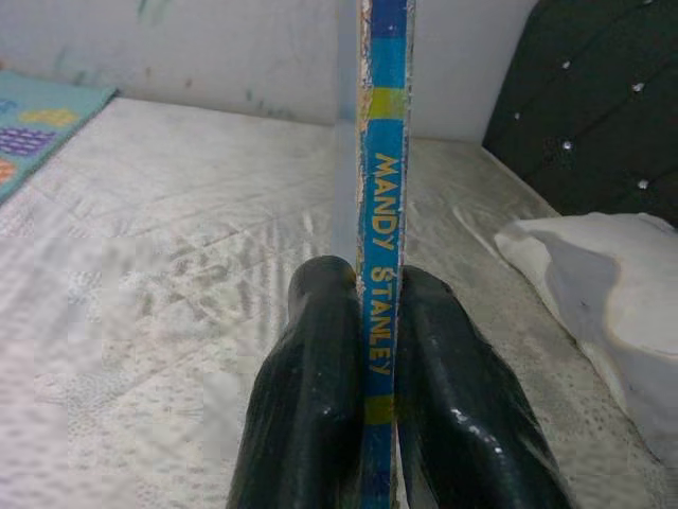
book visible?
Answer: Yes.
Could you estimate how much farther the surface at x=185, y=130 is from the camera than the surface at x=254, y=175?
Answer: 15.9 cm.
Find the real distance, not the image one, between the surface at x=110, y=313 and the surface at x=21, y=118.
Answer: 76.1 cm.
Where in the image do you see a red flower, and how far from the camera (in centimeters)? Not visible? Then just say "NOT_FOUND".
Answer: NOT_FOUND
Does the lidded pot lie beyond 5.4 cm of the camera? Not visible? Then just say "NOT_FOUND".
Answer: NOT_FOUND
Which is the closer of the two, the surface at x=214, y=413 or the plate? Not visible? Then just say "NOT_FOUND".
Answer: NOT_FOUND
